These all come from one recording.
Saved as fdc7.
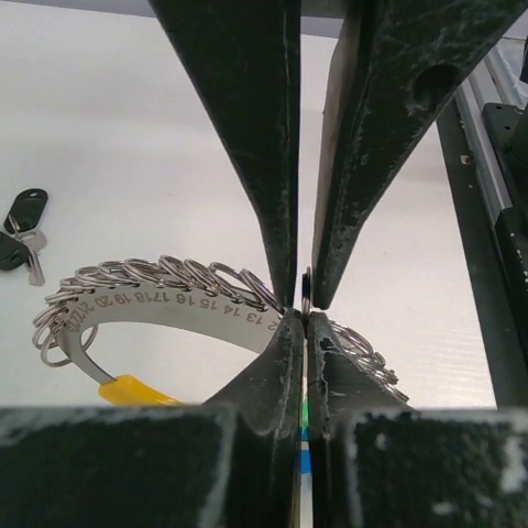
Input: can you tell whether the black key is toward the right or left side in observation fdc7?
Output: left
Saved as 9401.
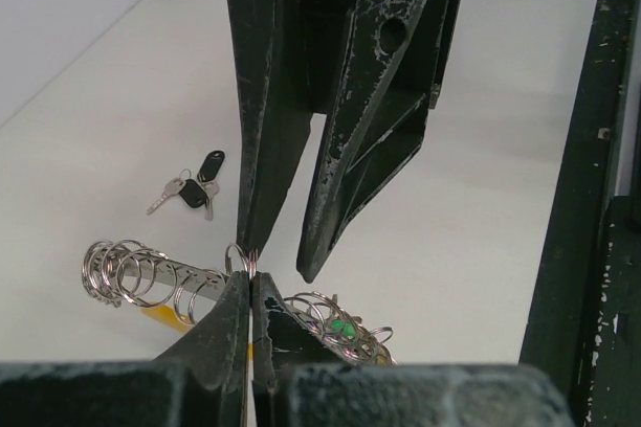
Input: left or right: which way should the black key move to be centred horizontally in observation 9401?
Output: right
